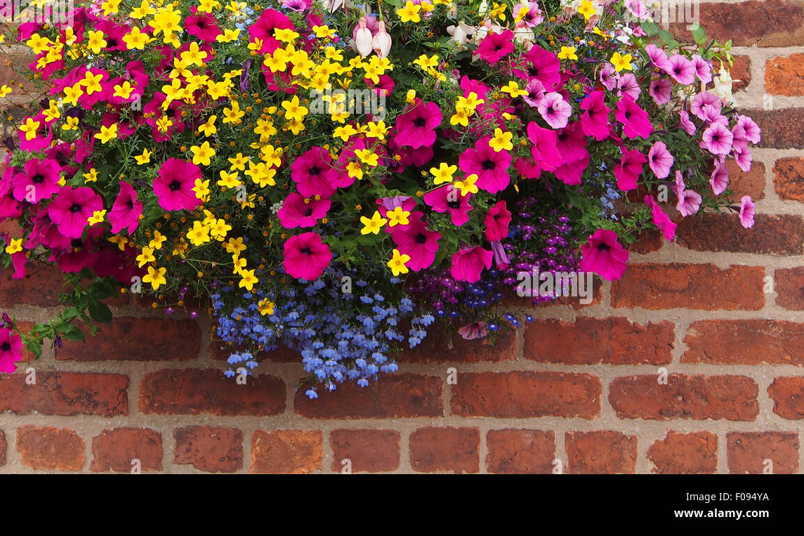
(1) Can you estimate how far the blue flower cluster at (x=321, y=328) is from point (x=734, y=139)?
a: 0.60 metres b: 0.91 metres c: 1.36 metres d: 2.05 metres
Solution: a
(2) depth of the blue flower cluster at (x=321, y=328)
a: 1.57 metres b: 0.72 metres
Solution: a
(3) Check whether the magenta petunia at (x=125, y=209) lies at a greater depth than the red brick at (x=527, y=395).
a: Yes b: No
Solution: b
